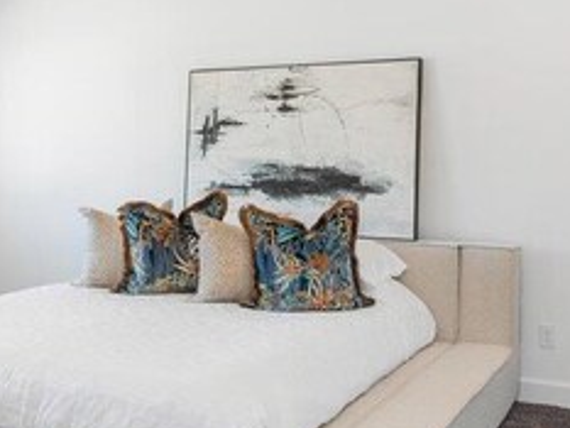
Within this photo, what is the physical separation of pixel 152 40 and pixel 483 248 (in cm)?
235

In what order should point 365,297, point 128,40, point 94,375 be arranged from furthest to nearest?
point 128,40, point 365,297, point 94,375

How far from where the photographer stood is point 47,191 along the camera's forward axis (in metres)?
5.46

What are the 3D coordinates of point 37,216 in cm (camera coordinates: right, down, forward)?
(-164, 1, 551)

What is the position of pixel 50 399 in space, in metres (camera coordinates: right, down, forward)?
(-0.75, 0.59, 2.68)

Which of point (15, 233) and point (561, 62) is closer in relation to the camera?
point (561, 62)

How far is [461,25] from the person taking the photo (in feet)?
13.9

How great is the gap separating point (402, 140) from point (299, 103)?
62cm

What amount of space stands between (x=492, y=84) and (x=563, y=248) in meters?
0.86

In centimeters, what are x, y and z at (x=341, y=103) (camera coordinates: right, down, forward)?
(30, -59, 447)

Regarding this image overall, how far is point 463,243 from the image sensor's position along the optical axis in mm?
4227

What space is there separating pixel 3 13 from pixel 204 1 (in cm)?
160

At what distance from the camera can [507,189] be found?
4180 millimetres

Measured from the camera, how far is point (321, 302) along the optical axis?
366 cm

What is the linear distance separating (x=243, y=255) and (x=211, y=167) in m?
1.10

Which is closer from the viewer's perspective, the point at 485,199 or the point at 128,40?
the point at 485,199

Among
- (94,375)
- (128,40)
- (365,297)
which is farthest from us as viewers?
(128,40)

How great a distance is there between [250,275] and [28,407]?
1.36m

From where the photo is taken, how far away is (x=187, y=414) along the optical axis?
2482 mm

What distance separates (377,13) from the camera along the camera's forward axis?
4413 millimetres

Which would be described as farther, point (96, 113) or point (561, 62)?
point (96, 113)

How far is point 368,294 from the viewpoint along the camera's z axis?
3.83 metres

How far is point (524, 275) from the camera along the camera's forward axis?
13.7ft
